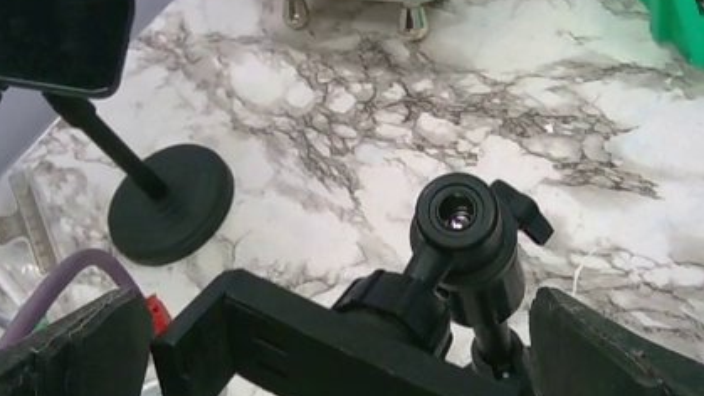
If air were blown at the black clamp stand at (x=172, y=203) from the outside inward toward the photo's middle, which way would the black clamp stand at (x=172, y=203) be pushed, right or left?
A) right
B) left
Answer:
A
If we cropped this photo down to only its right half, would the part of the black clamp stand at (x=172, y=203) still be in it?
A) yes
B) no
Answer:
B
